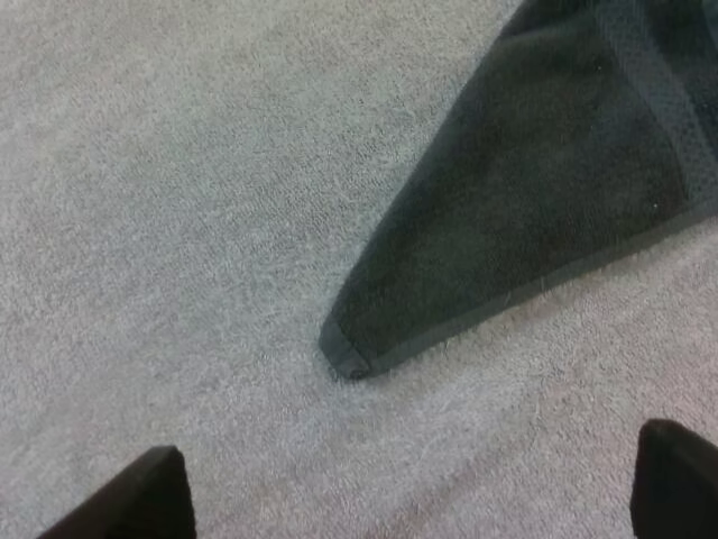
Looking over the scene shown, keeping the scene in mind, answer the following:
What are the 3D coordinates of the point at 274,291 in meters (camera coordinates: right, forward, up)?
(-0.041, 0.279, -0.004)

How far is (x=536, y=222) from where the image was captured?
0.920 feet

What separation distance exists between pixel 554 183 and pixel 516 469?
11.7 centimetres

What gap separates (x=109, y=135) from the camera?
0.984 ft

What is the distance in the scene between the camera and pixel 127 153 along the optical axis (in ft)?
0.98

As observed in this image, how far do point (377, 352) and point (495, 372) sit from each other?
4.7cm

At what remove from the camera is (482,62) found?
0.31 meters

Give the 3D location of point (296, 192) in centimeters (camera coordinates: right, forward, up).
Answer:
(-3.3, 29.2, 3.8)

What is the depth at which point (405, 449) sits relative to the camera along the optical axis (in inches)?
10.13

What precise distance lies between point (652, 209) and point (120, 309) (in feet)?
0.72

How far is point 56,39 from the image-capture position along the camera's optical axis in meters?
0.31

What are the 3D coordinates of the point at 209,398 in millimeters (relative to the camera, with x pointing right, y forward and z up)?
(-64, 266, -45)

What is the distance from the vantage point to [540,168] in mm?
288

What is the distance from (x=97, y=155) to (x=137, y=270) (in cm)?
5.6

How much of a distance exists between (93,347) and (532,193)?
0.19 m

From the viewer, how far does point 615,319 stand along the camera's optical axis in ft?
0.90

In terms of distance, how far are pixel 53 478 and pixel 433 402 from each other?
145 millimetres

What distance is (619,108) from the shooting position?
0.30 meters
